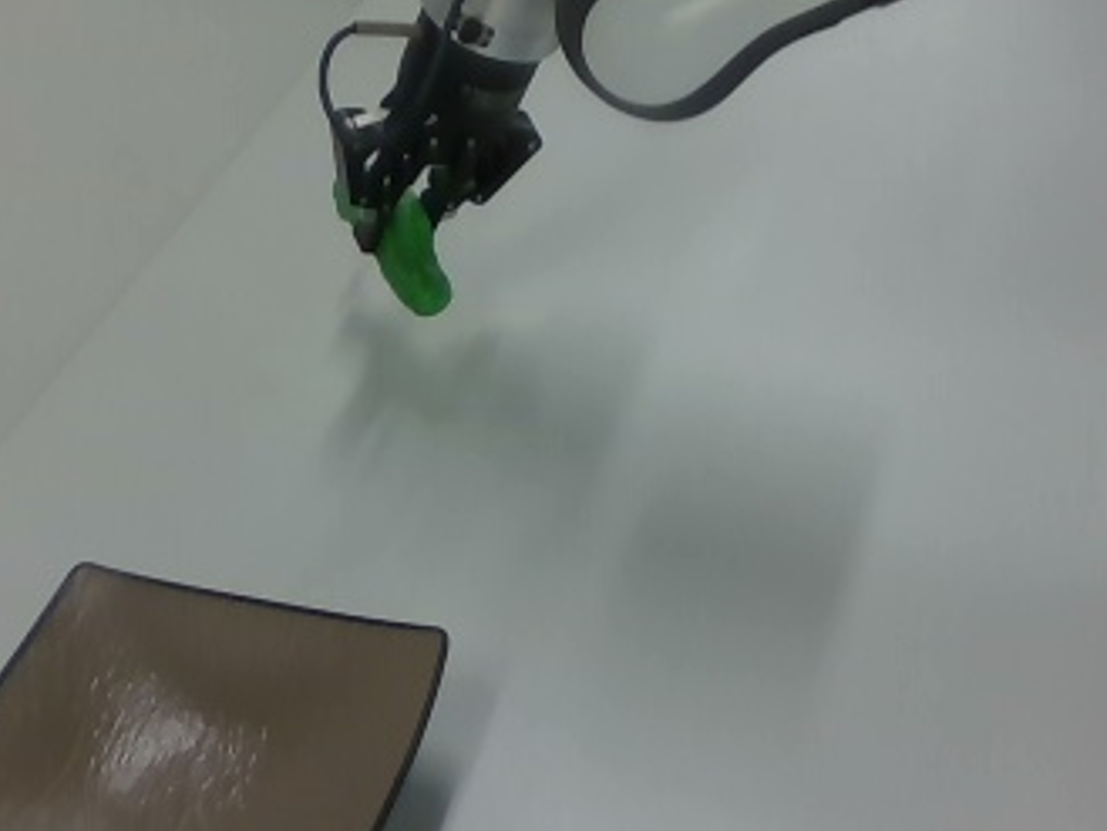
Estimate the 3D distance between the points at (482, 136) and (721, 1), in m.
0.27
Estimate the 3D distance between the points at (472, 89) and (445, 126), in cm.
5.4
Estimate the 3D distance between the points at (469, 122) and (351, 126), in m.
0.07
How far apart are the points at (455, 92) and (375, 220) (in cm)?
12.6
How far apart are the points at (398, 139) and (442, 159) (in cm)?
3.9
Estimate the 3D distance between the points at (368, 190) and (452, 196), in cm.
6.0
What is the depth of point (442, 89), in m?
1.16
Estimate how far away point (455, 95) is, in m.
1.16
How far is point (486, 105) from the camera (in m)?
1.17
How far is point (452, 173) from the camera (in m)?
1.24
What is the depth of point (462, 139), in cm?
121.6
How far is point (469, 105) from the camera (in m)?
1.16
